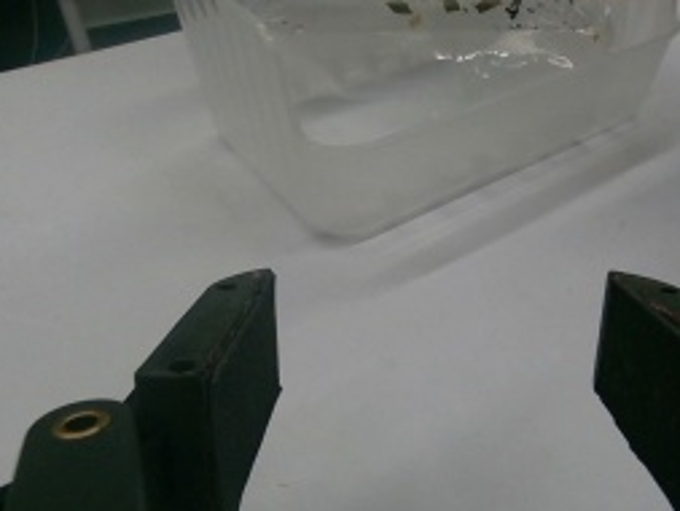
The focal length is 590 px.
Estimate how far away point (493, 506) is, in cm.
17.0
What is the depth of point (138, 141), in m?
0.310
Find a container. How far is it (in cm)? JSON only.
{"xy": [404, 71], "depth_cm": 36.6}
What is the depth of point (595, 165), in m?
0.298
